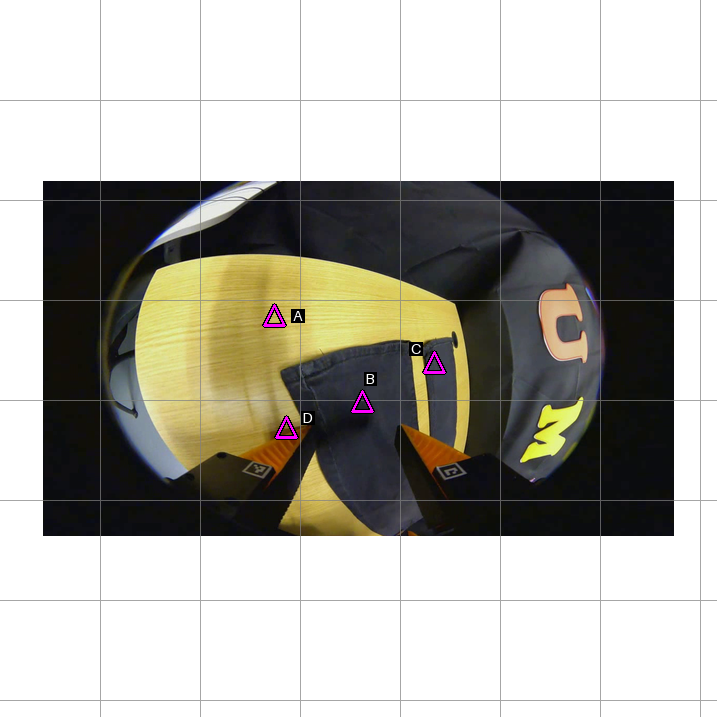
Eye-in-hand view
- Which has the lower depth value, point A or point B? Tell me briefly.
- Of point A and point B, the lower depth value goes to point A.
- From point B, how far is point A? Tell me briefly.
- The segment joining point B and point A has a length of 127 mm.
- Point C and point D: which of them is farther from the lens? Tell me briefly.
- As for point C and point D, the farther away is point C.
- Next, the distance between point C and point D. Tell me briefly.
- The actual distance between point C and point D is close to 262 mm.
